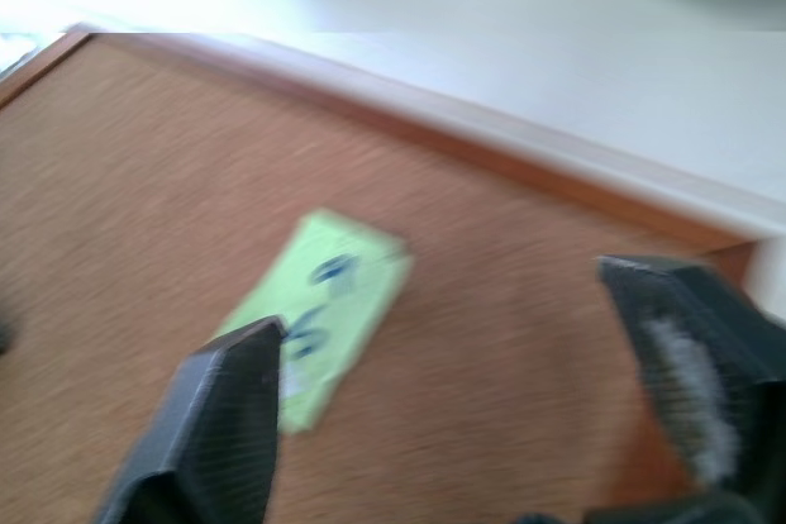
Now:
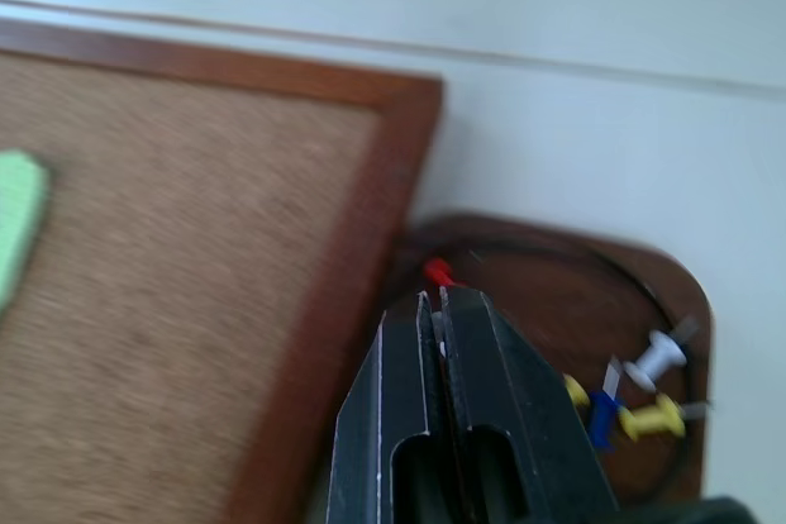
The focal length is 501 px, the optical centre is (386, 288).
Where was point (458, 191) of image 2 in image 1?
hidden
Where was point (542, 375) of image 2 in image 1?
on the gripper
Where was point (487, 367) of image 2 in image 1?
on the gripper
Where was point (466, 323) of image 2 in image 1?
on the gripper
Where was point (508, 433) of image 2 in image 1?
on the gripper
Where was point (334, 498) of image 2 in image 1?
on the gripper
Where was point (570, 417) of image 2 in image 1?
on the gripper
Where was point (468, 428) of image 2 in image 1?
on the gripper
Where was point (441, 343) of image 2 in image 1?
on the gripper
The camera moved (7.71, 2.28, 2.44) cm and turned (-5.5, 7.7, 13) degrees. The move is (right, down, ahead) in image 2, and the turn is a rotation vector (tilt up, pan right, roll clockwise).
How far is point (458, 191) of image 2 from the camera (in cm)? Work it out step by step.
Match in image 1: hidden, so can't triangulate
Depth by eye ≈ 16.4 cm
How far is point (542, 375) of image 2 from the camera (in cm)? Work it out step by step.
Match in image 1: it moves with the camera, so can't triangulate
Depth by eye ≈ 6.8 cm
